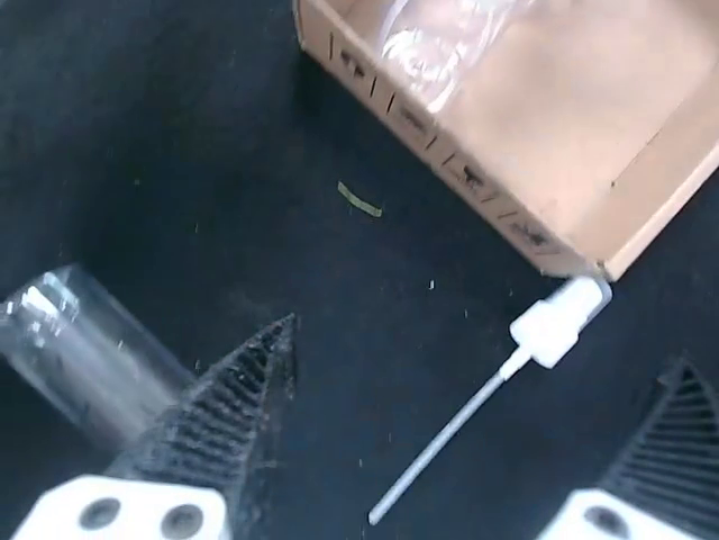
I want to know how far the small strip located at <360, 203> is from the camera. 0.226 m
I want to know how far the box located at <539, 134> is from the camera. 0.228 m
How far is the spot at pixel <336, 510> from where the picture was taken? 0.227 m
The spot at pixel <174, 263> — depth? 0.222 m
